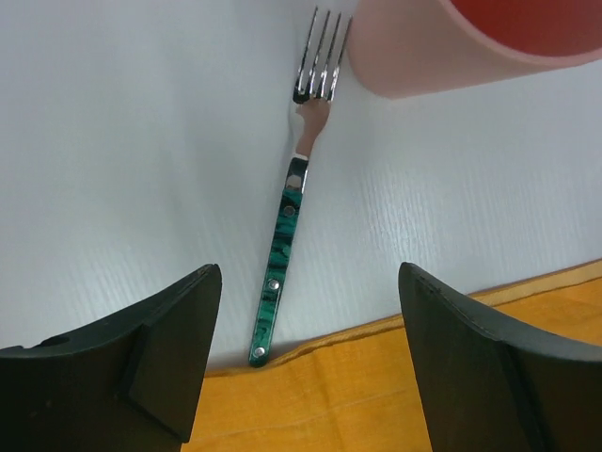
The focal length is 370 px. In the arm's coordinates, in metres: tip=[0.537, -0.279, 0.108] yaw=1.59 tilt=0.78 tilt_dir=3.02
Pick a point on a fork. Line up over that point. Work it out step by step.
Fork: at (312, 98)
Going straight down, the gripper lands at: (293, 246)
Error right in the picture ~ 0.013 m
Error up in the picture ~ 0.088 m
Picture right, in the arm's axes = (cos(yaw), sin(yaw)) = (cos(1.59), sin(1.59)) = (-0.019, 1.000)
Picture up, in the arm's axes = (-sin(yaw), cos(yaw)) = (-1.000, -0.019)
Move = error right * picture right + error up * picture up = 0.013 * (-0.019, 1.000) + 0.088 * (-1.000, -0.019) = (-0.088, 0.011) m
New position = tip + move = (0.537, -0.279) + (-0.088, 0.011) = (0.449, -0.268) m
Distance to move = sqrt((-0.088)**2 + 0.011**2) = 0.089 m
Already lined up (within 0.02 m)? 0.089 >= 0.02, so no
